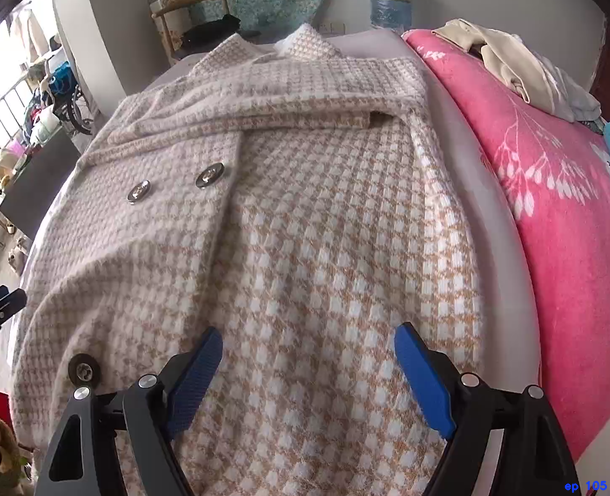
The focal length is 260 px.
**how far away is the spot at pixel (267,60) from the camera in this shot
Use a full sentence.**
The picture puts the spot at pixel (267,60) at a depth of 35.0 cm.

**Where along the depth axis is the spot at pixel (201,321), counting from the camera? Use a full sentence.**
From where the picture was taken, the spot at pixel (201,321) is about 14.3 cm away.

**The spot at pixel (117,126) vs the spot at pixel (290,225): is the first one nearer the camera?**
no

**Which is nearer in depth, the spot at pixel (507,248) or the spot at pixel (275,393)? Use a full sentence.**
Checking the spot at pixel (507,248) against the spot at pixel (275,393), the one with less depth is the spot at pixel (275,393).

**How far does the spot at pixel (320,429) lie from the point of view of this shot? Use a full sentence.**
The estimated depth of the spot at pixel (320,429) from the camera is 10.9 cm.

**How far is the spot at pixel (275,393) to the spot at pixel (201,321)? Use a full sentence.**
The Euclidean distance from the spot at pixel (275,393) to the spot at pixel (201,321) measures 6.1 cm.

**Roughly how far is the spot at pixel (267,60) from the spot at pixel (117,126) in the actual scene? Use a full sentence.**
In the real scene, the spot at pixel (267,60) and the spot at pixel (117,126) are separated by 26.9 cm, point to point.

